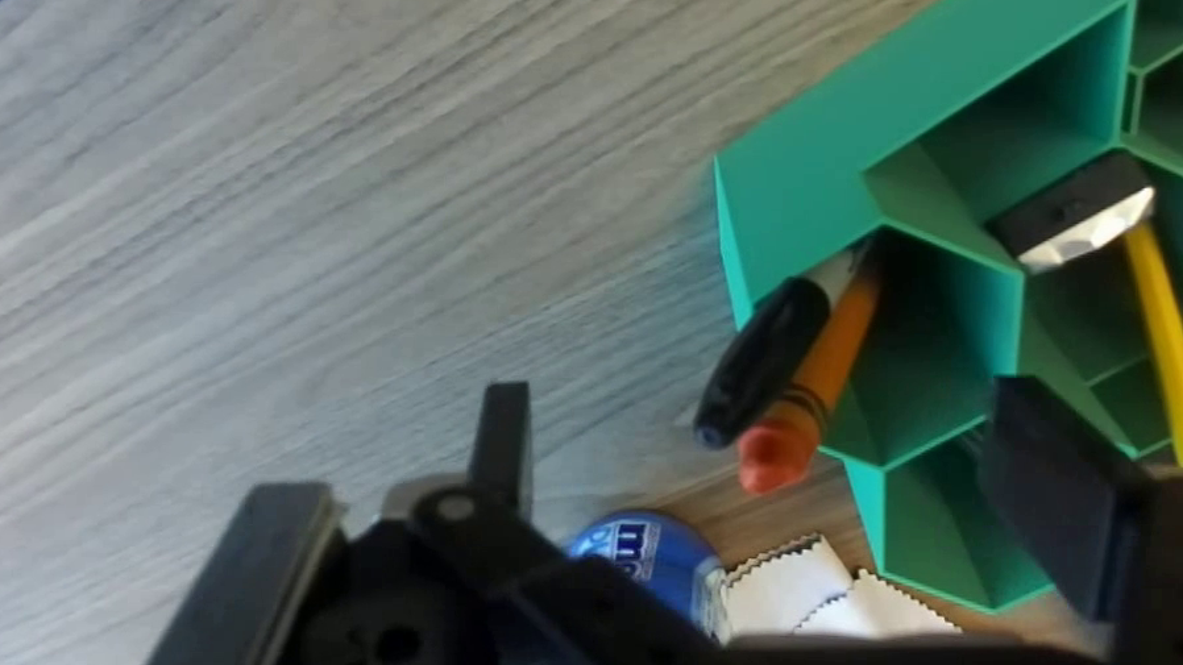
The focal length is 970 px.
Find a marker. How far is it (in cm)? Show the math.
Pixel: (766, 353)
Opposite edges: (747, 323), (801, 361)
Apparent span = √((801 − 747)² + (361 − 323)²) = 66 px
Actual span ≈ 1.2 cm
Depth = focal length × actual span / apparent span = 970 × 1.2 / 66 = 17.6 cm
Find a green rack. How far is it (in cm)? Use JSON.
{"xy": [1063, 63], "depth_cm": 20.6}
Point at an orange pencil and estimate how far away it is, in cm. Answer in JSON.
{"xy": [783, 439], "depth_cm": 18.5}
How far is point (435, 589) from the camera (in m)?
0.112
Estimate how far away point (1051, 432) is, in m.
0.141
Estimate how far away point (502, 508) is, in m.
0.119
